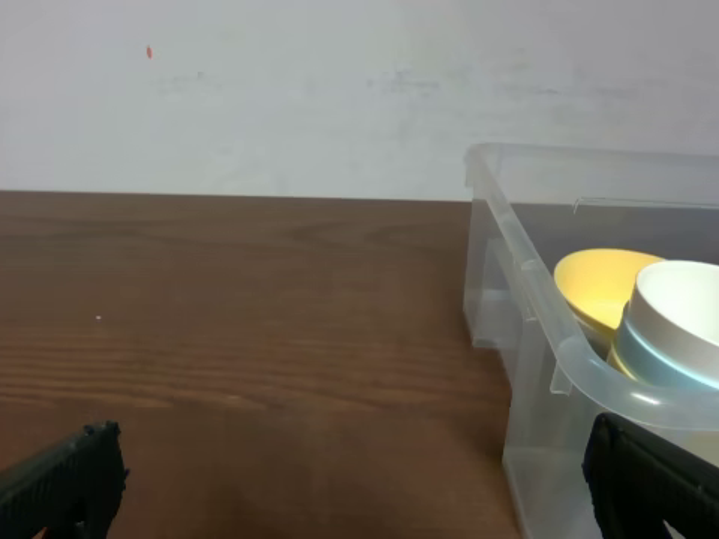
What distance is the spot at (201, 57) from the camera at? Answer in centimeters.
51.4
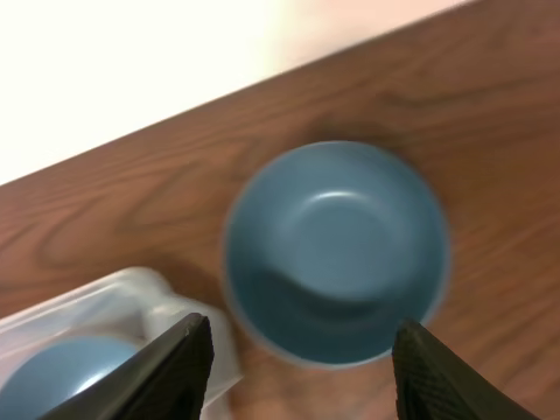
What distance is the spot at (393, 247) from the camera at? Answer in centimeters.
32.7
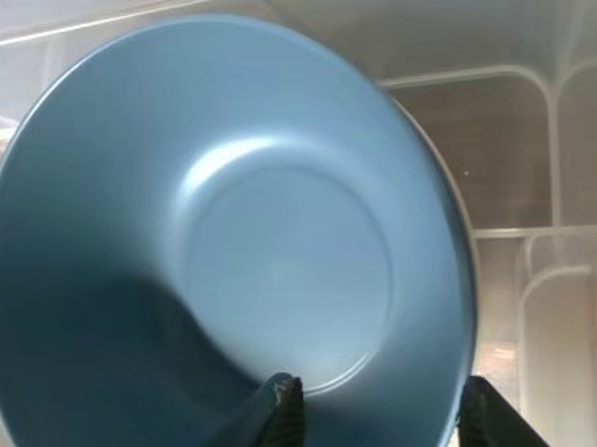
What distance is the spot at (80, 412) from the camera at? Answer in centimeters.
19.3
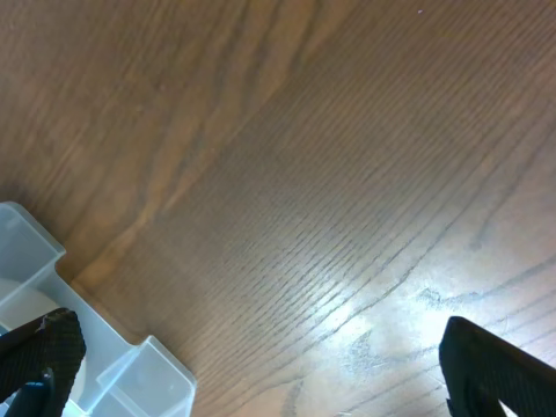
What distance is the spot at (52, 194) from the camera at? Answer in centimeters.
29.5
